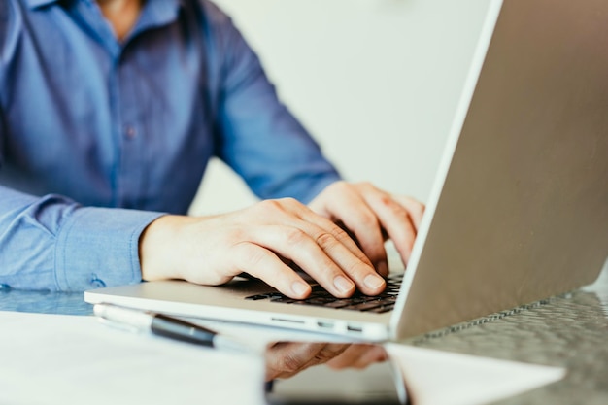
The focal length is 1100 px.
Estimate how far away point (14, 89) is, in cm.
126.5
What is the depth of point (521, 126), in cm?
72.6
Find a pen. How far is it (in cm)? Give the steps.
Location: (165, 325)
Edges: (93, 308), (245, 347)
Apparent size = sqrt((245 - 93)^2 + (347 - 308)^2) = 157 px
Actual size ≈ 10.6 cm
Depth = focal length * actual size / apparent size = 1100 * 10.6 / 157 = 74.3 cm
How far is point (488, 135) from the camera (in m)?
0.696
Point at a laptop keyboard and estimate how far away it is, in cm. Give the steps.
Location: (344, 303)
Edges: (245, 297), (396, 297)
Apparent size = 396 - 245 = 151 px
Actual size ≈ 11.0 cm
Depth = focal length * actual size / apparent size = 1100 * 11.0 / 151 = 80.1 cm
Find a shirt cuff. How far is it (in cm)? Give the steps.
Location: (100, 248)
Edges: (55, 278), (162, 213)
Apparent size = sqrt((162 - 55)^2 + (278 - 213)^2) = 125 px
Actual size ≈ 10.9 cm
Depth = focal length * actual size / apparent size = 1100 * 10.9 / 125 = 95.9 cm
